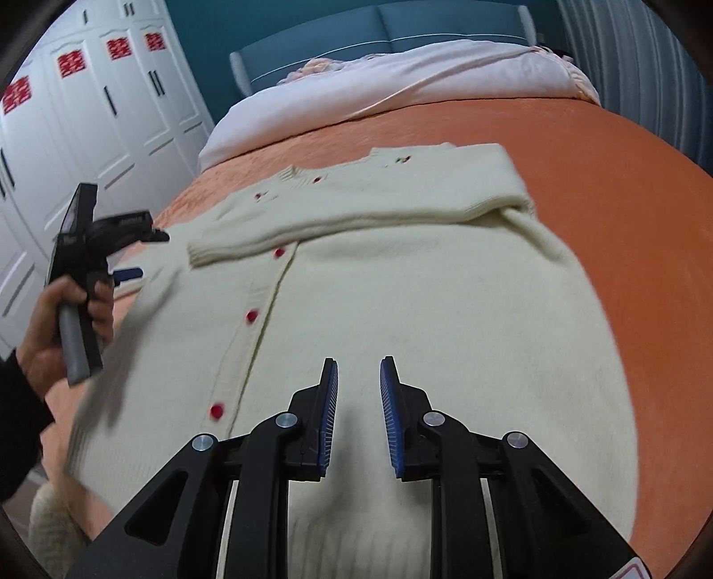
Question: Report the depth value at the spot at x=367, y=365.
Answer: around 15.4 cm

Question: What's the z-distance of the pale pink duvet at x=401, y=75 from the camera?
Answer: around 68.4 cm

Question: Range to the spot at x=308, y=134?
Answer: around 75.8 cm

Question: What distance separates the spot at x=485, y=132 from the camera?
Answer: around 42.6 cm

Question: how far the spot at x=391, y=283 from the pale pink duvet at x=401, y=75
Answer: around 88.2 cm

Question: Next, the distance between the spot at x=414, y=183 and the spot at x=264, y=161.
Answer: around 52.7 cm

Question: In this image, which is closer: the spot at x=264, y=161 or the spot at x=391, y=283?
Answer: the spot at x=391, y=283

Question: Which sits closer to the camera, the spot at x=414, y=183 or the spot at x=497, y=110, in this frame?
Answer: the spot at x=414, y=183

